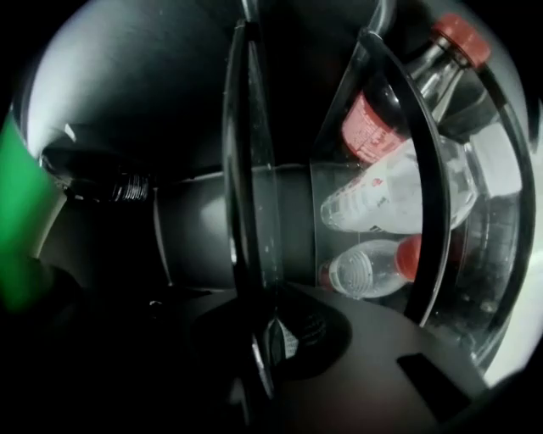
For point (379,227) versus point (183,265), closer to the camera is point (379,227).
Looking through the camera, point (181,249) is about 28.8 centimeters away.
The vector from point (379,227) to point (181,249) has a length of 38.7 centimeters.
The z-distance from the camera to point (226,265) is 28.2 centimeters.
